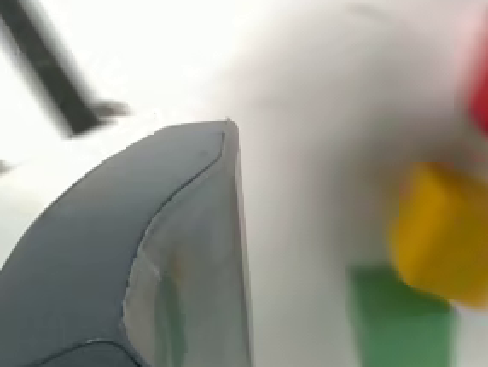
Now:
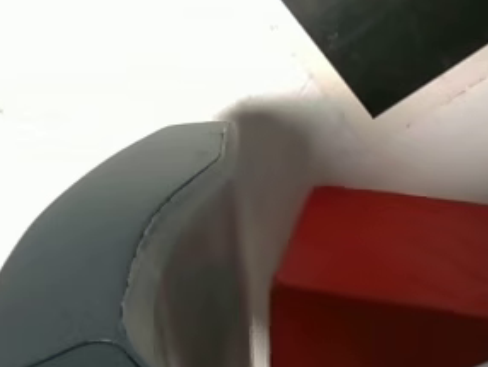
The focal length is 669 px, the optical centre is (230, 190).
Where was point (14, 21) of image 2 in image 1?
out of view
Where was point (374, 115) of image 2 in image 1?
out of view
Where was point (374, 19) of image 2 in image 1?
out of view
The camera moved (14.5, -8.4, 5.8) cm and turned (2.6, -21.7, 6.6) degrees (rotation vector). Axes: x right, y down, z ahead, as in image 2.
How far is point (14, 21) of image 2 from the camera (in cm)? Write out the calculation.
In image 1: out of view, so can't triangulate
Estimated depth ≈ 15.7 cm
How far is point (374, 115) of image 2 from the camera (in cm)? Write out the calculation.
In image 1: out of view, so can't triangulate
Estimated depth ≈ 14.1 cm
